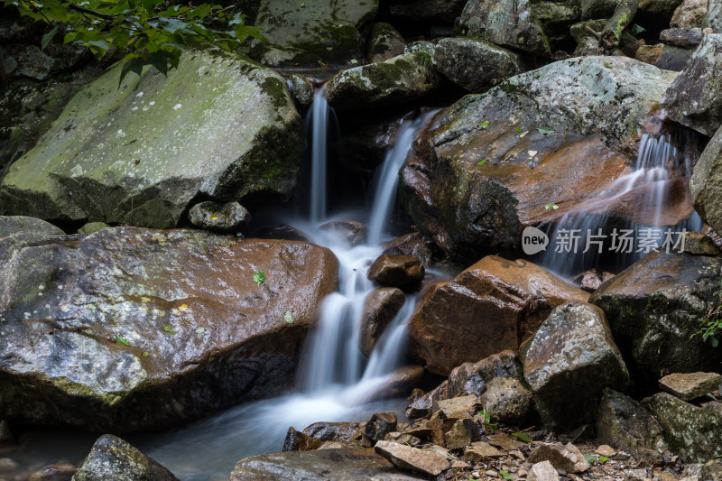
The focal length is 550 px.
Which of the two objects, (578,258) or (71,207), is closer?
(578,258)

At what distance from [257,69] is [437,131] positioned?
228 centimetres

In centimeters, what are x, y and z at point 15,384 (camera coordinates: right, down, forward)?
(-263, 110, 417)

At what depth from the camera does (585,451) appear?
122 inches

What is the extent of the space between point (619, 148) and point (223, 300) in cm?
394

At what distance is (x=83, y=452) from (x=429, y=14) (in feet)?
26.4

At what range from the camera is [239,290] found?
16.5 feet

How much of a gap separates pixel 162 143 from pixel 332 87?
6.92 ft

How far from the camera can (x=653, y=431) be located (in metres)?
3.10

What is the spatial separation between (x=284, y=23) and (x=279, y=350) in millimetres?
6122

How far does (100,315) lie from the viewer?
4.55m

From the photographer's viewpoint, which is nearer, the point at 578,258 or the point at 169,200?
the point at 578,258

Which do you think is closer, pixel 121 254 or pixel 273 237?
pixel 121 254

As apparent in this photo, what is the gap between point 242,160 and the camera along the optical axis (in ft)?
19.0

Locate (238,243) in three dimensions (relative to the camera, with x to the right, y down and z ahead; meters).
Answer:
(-1.25, 0.03, 5.61)

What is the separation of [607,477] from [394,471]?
1088 mm

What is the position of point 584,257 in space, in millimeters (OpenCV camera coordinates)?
(1967, 151, 4824)

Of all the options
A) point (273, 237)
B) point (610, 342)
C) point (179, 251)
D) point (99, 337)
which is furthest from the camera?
point (273, 237)

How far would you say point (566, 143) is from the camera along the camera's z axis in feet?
17.9

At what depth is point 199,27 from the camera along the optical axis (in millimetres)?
2426

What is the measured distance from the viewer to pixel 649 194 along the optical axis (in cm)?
468

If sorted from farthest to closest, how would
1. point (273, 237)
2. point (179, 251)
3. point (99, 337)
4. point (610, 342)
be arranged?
1. point (273, 237)
2. point (179, 251)
3. point (99, 337)
4. point (610, 342)

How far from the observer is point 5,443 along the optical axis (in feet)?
13.8
